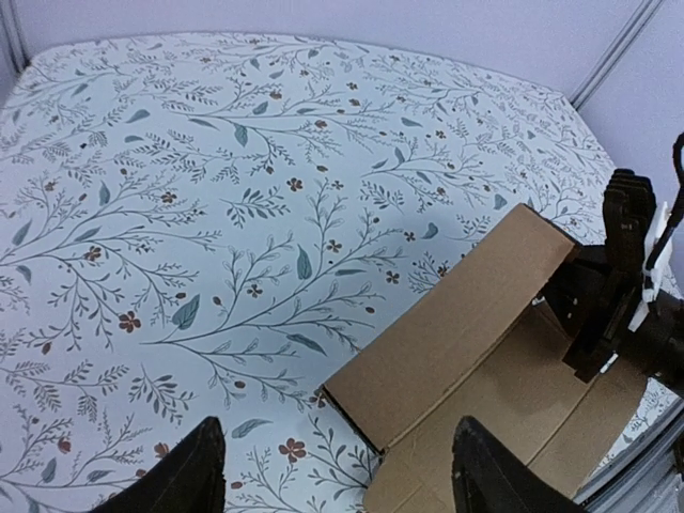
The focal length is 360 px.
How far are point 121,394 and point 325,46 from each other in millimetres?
552

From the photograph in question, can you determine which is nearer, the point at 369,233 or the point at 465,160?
the point at 369,233

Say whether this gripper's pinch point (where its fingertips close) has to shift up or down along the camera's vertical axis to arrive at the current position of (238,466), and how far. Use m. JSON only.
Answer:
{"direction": "down", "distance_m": 0.105}

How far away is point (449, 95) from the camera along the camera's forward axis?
1.786 feet

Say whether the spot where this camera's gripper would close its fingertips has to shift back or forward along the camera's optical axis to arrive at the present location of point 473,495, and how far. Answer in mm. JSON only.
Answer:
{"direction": "back", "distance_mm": 29}

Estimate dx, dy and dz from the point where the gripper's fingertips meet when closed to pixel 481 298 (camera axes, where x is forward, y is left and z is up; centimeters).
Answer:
(10.2, -8.1, 2.6)

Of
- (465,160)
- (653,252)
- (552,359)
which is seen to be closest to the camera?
(653,252)

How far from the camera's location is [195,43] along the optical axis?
1.512 ft

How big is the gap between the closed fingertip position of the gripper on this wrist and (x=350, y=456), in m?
0.192

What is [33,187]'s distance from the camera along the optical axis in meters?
0.286

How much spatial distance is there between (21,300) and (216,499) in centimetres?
28.7

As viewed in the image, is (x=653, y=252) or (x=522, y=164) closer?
(x=653, y=252)

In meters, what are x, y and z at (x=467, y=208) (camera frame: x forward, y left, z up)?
(0.417, -0.155, 0.050)

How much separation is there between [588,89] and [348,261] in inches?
32.77

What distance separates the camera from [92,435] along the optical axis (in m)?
0.206

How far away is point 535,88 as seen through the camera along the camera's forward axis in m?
0.691

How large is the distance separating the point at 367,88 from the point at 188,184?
11.69 inches

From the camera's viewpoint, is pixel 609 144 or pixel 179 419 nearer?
pixel 179 419

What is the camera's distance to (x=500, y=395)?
249 millimetres

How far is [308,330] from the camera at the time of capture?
0.296m

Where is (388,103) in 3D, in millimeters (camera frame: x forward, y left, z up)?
(484, -71, 209)

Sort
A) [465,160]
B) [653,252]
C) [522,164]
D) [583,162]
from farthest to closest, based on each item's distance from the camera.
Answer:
[583,162] → [522,164] → [465,160] → [653,252]

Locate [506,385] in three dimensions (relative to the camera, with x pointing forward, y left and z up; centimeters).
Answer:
(25.2, -13.1, -10.5)

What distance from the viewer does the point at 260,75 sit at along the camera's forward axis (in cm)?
44.9

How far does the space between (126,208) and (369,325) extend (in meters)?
0.251

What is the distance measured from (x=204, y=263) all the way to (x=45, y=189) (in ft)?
0.662

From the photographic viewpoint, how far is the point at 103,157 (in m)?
0.326
